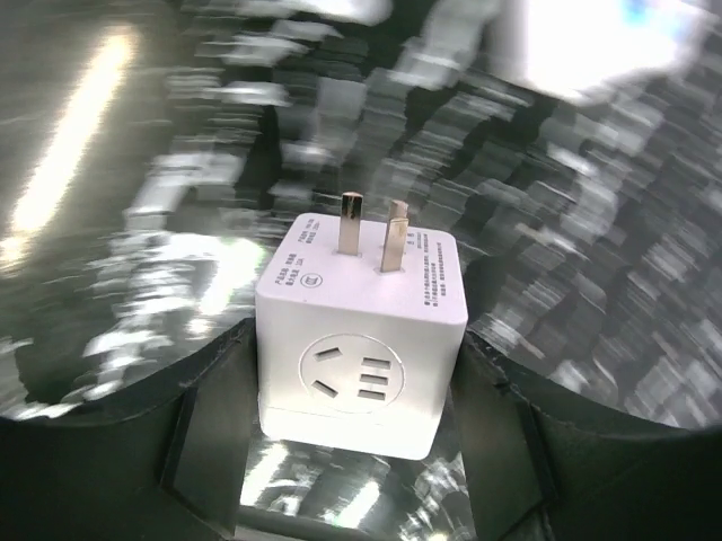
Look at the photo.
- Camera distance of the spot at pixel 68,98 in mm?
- 174 millimetres
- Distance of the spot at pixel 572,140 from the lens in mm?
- 247 millimetres
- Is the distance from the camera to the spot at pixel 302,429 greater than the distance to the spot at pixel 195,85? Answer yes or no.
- no
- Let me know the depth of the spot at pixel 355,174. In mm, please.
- 221 millimetres
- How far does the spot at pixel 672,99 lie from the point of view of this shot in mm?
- 254 millimetres
